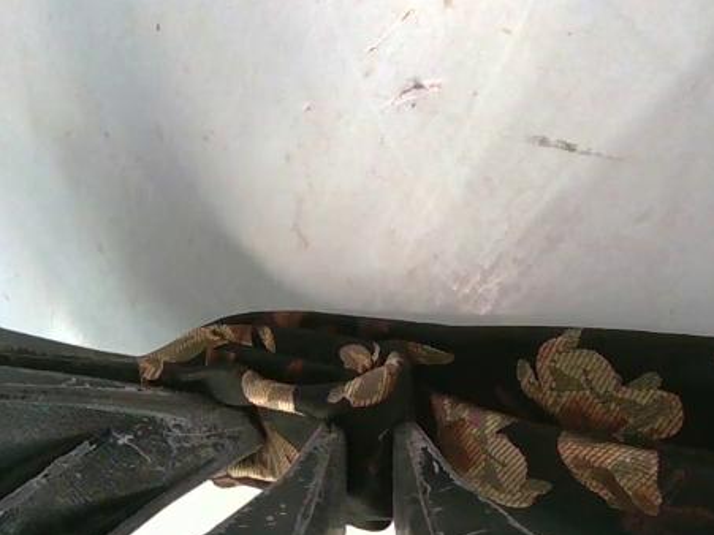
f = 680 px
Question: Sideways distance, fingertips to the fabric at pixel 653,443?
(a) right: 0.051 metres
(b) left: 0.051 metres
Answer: a

